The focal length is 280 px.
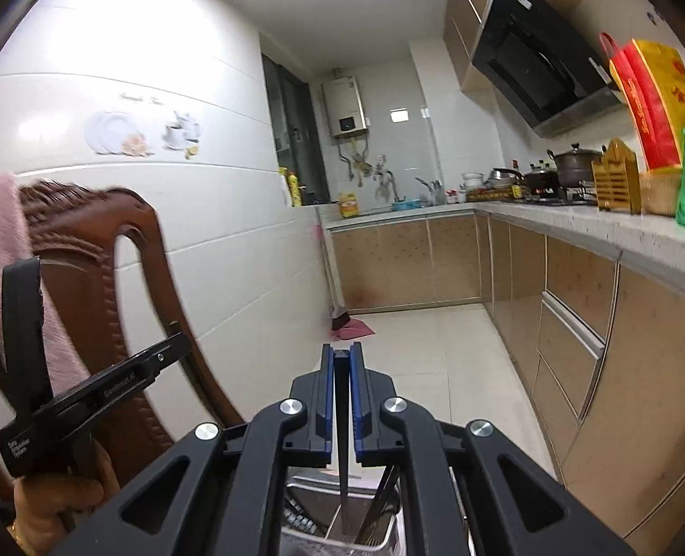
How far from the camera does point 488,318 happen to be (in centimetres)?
174.9

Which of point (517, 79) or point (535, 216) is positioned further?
point (517, 79)

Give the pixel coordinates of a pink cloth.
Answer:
(11, 257)

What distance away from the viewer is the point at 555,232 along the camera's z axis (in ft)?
2.143

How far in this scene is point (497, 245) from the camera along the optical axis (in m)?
1.376

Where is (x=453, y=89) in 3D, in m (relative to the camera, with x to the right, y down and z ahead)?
(0.896, -1.534, 1.750)

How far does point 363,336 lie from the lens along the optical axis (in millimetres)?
1929

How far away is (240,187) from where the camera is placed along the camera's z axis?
114.6 centimetres

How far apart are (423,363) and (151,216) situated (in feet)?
4.772

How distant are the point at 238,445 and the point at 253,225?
125.5 cm

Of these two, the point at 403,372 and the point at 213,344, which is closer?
the point at 213,344

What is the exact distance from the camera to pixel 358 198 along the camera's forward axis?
2.569 meters

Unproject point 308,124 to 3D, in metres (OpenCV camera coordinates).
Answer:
(-0.315, -1.439, 2.309)

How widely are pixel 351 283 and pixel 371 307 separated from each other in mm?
267

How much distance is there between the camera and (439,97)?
71.44 inches

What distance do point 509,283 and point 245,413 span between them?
1367mm

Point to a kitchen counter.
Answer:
(595, 224)

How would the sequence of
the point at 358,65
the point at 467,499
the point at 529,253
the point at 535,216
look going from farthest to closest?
the point at 358,65 → the point at 529,253 → the point at 535,216 → the point at 467,499

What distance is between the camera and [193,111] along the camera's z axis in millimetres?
833
